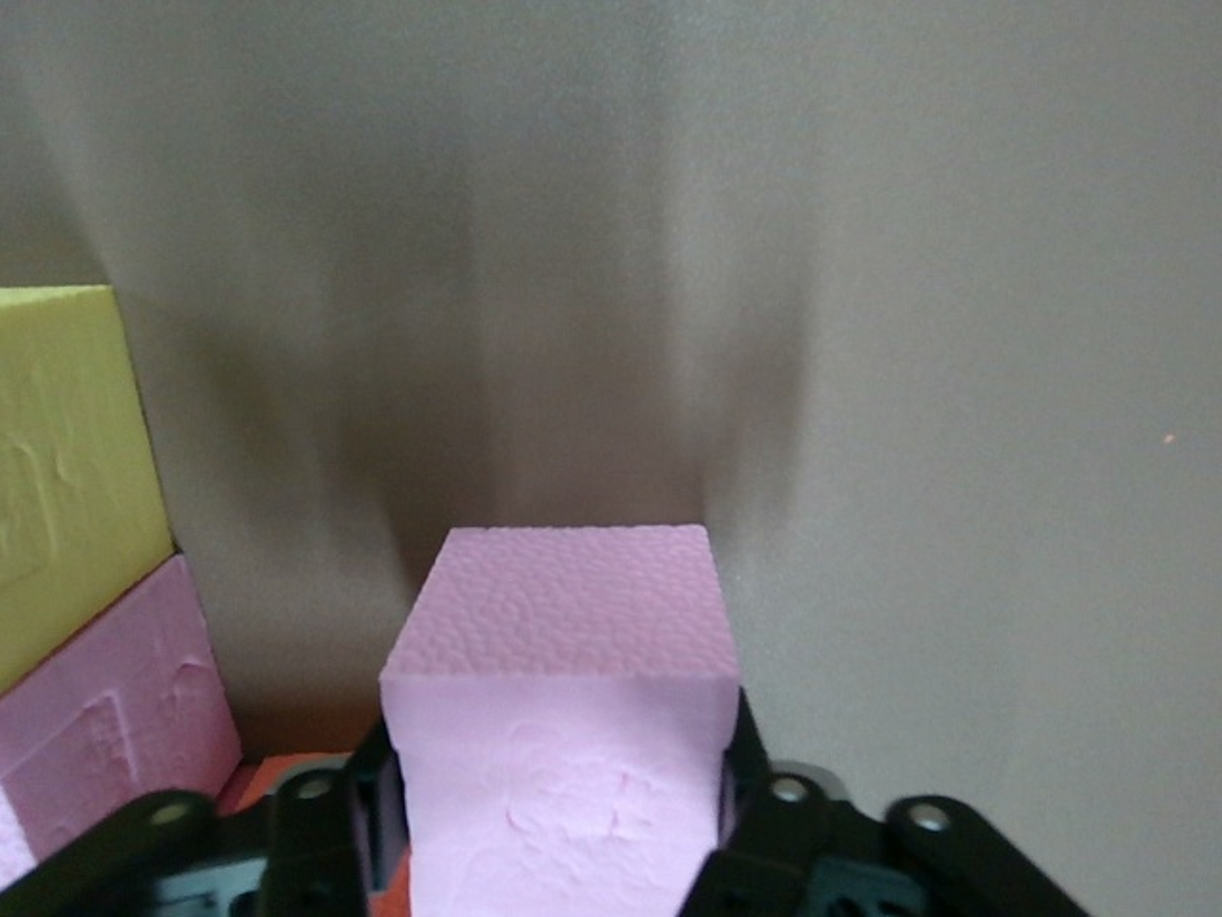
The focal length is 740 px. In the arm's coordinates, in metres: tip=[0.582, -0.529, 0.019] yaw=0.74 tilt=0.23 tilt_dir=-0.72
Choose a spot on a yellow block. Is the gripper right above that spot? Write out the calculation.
Yellow block: at (83, 514)
Spot straight below the gripper: (570, 746)
Gap right in the image ≈ -0.094 m
Gap up in the image ≈ 0.057 m
Image right, in the arm's axes = (cos(yaw), sin(yaw)) = (cos(0.74), sin(0.74)) = (0.738, 0.674)
Image up, in the arm's axes = (-sin(yaw), cos(yaw)) = (-0.674, 0.738)
Move = gap right · image right + gap up · image up = -0.094 · (0.738, 0.674) + 0.057 · (-0.674, 0.738) = (-0.108, -0.021) m
Target = tip + move = (0.582, -0.529) + (-0.108, -0.021) = (0.474, -0.550) m
Length of the move = √((-0.108)² + (-0.021)²) = 0.110 m
Lined up (within 0.02 m)? 0.110 ≥ 0.02, so no
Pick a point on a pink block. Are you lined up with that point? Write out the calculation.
Pink block: at (562, 669)
Spot straight below the gripper: (570, 746)
Gap right in the image ≈ 0.002 m
Gap up in the image ≈ 0.040 m
Image right, in the arm's axes = (cos(yaw), sin(yaw)) = (cos(0.74), sin(0.74)) = (0.738, 0.674)
Image up, in the arm's axes = (-sin(yaw), cos(yaw)) = (-0.674, 0.738)
Move = gap right · image right + gap up · image up = 0.002 · (0.738, 0.674) + 0.040 · (-0.674, 0.738) = (-0.025, 0.031) m
Target = tip + move = (0.582, -0.529) + (-0.025, 0.031) = (0.557, -0.498) m
Length of the move = √((-0.025)² + 0.031²) = 0.040 m
Lined up (within 0.02 m)? 0.040 ≥ 0.02, so no
